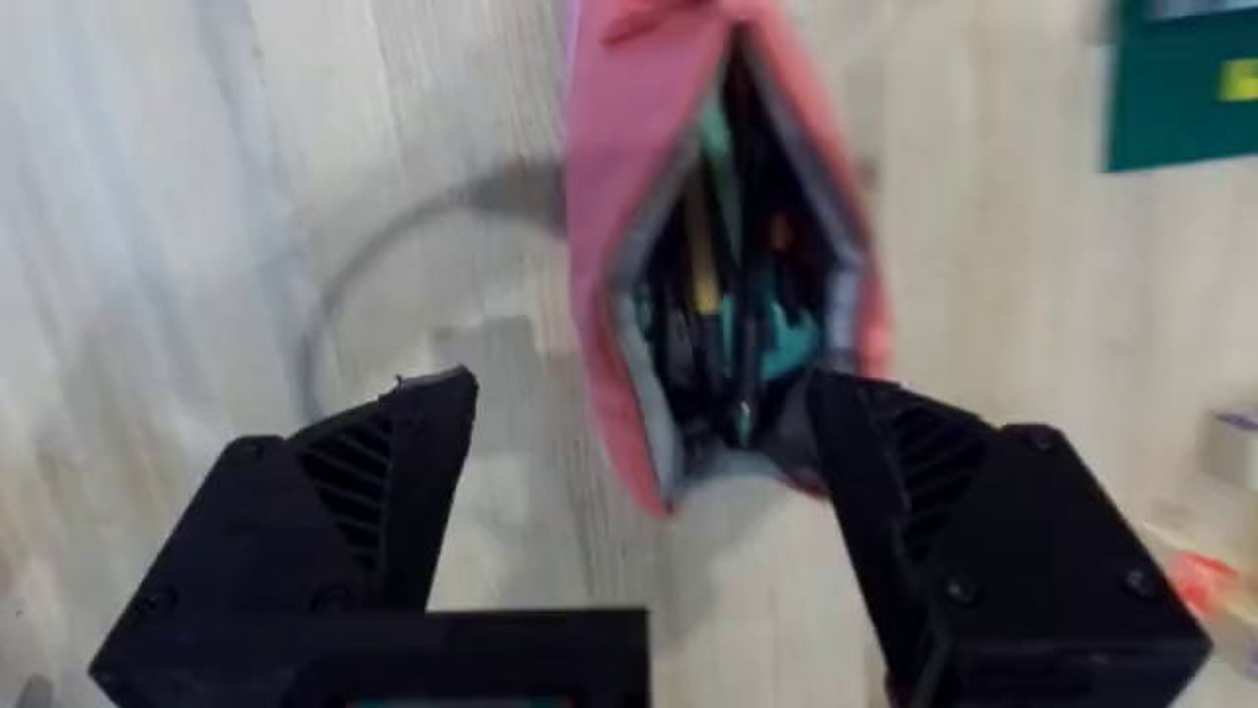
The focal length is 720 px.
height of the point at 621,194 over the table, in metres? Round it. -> 0.08 m.
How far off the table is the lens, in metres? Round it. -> 0.31 m.
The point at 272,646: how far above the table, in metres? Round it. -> 0.24 m.
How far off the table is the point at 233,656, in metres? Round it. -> 0.24 m.
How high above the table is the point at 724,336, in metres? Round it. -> 0.03 m.
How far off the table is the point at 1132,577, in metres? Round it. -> 0.23 m.
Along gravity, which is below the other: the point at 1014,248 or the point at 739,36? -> The point at 1014,248.
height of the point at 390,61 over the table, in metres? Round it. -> 0.00 m.
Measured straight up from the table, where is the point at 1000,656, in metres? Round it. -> 0.24 m.
